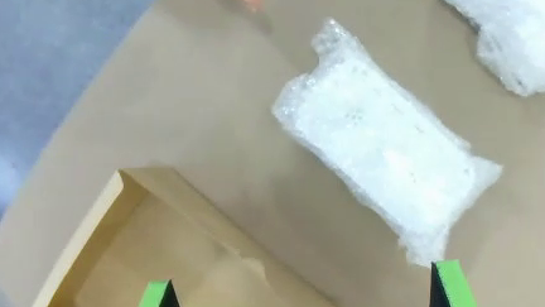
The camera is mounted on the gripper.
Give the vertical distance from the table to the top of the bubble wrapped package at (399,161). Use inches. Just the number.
2.2

